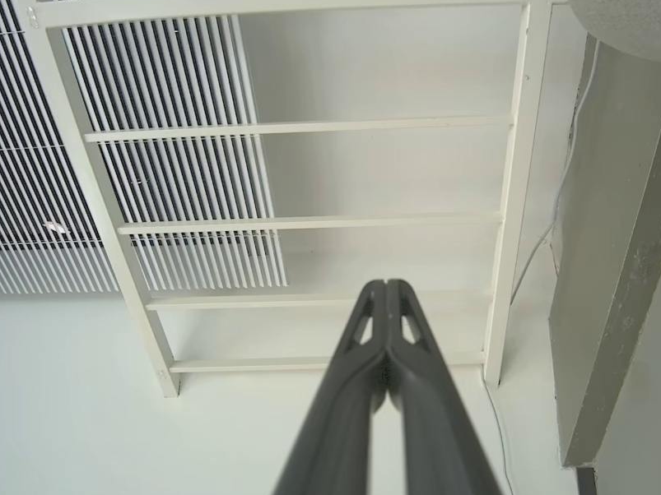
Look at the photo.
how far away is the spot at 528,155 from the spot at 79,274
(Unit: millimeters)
About 1195 mm
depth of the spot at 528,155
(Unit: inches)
About 28.1 in
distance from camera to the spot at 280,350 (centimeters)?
About 107.3 cm
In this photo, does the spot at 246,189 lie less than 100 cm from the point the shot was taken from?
Yes
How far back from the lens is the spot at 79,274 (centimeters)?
About 119.6 cm
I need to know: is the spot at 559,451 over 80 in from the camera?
No
